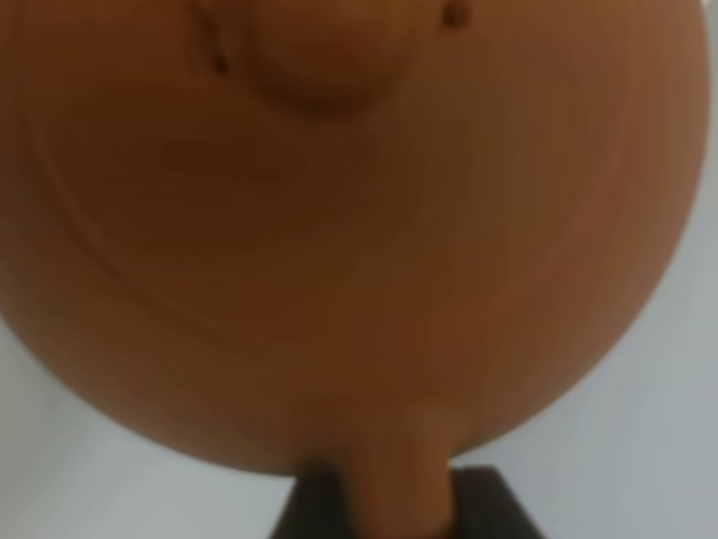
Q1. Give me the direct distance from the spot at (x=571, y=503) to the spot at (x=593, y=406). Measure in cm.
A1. Estimated: 3.7 cm.

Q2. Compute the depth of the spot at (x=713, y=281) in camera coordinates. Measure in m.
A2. Depth: 0.413 m.

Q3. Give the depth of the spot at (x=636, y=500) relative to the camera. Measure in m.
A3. Maybe 0.394 m.

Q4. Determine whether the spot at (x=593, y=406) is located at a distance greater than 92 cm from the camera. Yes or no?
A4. no

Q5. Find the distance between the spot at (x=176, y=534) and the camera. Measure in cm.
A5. Approximately 28.5 cm.

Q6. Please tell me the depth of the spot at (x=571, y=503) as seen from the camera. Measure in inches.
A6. It's roughly 15.8 in from the lens.

